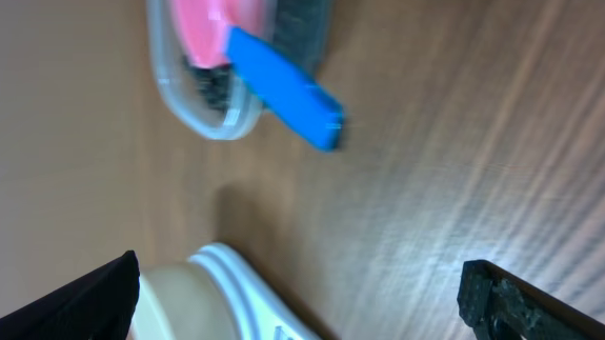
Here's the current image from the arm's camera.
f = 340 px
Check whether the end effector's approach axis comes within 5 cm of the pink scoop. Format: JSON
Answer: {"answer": false}
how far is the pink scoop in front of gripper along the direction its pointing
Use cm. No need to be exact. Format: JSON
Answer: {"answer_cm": 11}
